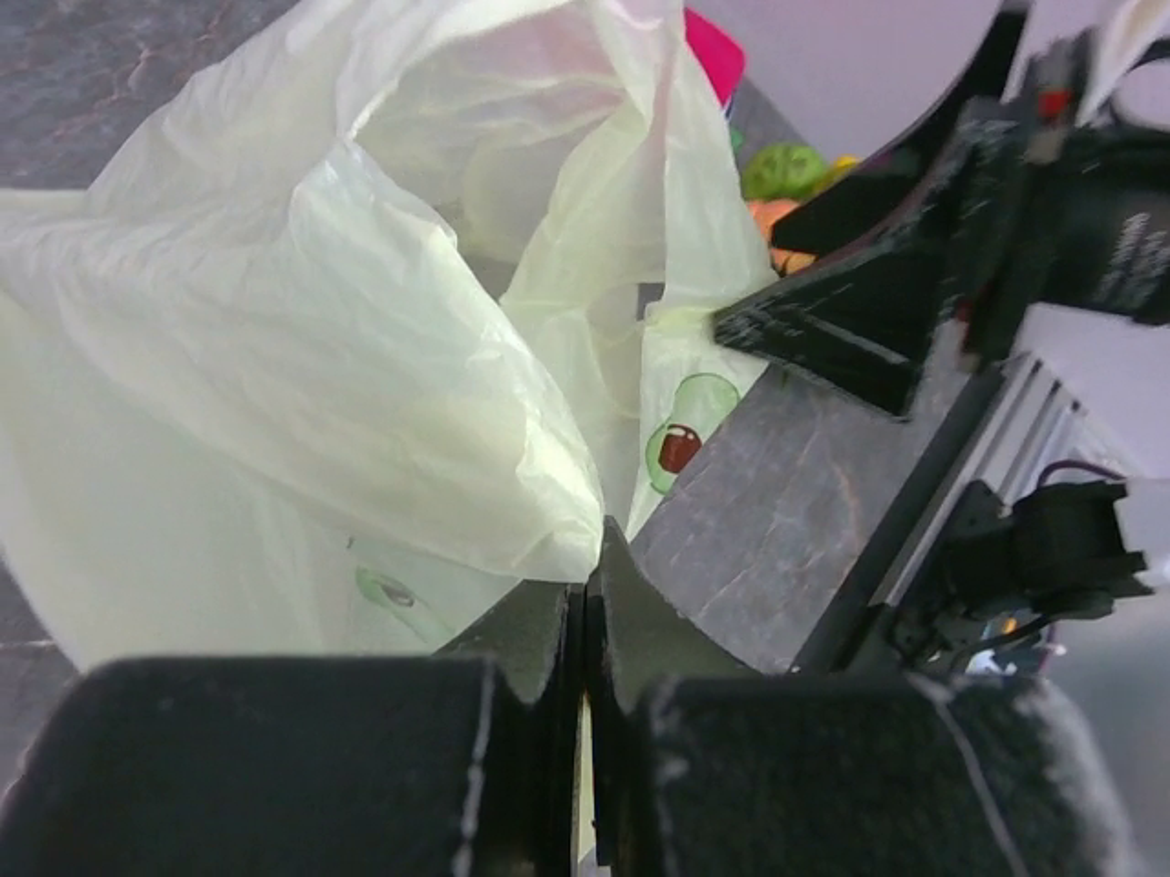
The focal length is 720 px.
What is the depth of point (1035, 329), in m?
0.75
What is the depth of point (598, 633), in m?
0.09
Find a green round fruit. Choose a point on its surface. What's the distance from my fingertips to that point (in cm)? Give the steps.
Where the fingertips would meet: pixel (587, 530), depth ≈ 14.9 cm
Green round fruit: pixel (787, 169), depth ≈ 55.7 cm
Ahead = object depth − fingertip depth = 55.7 − 14.9 = 40.8 cm
Right of the fingertips ≈ 15.1 cm
Down from the fingertips ≈ -23.1 cm
Total distance = √(ahead² + right² + down²) = √(40.8² + 15.1² + (-23.1)²) = 49.3 cm
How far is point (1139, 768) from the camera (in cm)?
59.9
